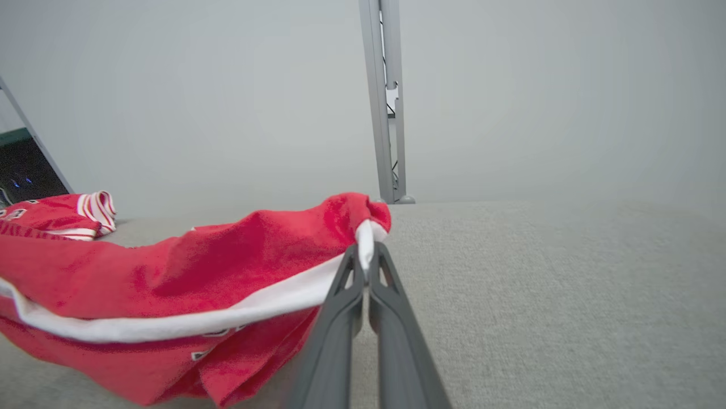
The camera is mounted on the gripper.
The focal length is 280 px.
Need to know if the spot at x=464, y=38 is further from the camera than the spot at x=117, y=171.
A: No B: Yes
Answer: A: No
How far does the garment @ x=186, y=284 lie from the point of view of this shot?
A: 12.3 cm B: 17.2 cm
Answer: A: 12.3 cm
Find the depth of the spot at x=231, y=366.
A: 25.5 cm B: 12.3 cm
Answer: B: 12.3 cm
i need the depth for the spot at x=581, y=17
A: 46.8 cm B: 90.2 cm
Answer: A: 46.8 cm
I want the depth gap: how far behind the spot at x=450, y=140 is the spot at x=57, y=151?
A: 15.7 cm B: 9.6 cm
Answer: A: 15.7 cm
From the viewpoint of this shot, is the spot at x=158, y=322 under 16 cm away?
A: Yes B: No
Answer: A: Yes
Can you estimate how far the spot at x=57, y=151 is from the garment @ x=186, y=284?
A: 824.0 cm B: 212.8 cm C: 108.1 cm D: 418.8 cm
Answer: C: 108.1 cm
